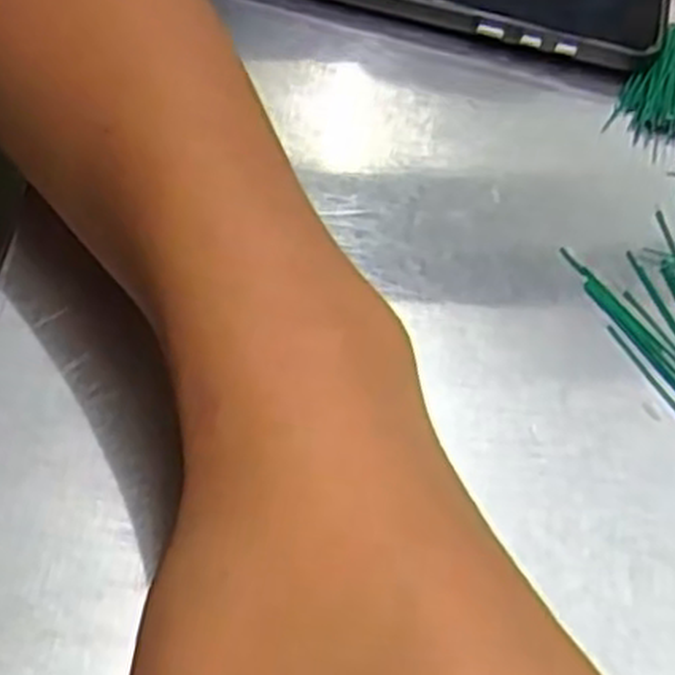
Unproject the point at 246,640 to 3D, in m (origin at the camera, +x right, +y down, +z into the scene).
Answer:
(-0.015, 0.050, 0.161)

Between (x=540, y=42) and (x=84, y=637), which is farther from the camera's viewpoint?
(x=540, y=42)

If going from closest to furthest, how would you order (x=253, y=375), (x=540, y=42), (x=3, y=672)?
(x=253, y=375) → (x=3, y=672) → (x=540, y=42)

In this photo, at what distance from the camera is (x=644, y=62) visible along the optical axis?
1.122 feet

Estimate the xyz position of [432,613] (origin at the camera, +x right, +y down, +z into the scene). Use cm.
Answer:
(1.5, 4.5, 16.0)

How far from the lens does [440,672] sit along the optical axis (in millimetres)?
151

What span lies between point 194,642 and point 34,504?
0.098 metres

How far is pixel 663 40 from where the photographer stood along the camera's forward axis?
0.342 meters

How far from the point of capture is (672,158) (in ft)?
1.097

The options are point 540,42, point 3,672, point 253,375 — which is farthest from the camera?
point 540,42

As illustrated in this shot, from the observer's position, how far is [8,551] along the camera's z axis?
0.238 m

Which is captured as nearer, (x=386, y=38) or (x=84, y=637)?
(x=84, y=637)

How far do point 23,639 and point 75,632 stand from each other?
1.3 centimetres

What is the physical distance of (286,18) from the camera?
0.354m

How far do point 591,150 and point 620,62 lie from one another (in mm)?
35

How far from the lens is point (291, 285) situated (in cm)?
20.0

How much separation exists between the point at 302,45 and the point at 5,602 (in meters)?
0.227

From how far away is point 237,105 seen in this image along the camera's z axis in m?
0.233

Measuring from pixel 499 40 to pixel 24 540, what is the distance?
0.773ft

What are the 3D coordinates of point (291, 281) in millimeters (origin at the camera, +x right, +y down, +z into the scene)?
(-10, -12, 200)

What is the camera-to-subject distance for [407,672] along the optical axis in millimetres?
152

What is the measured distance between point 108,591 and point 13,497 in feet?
0.117
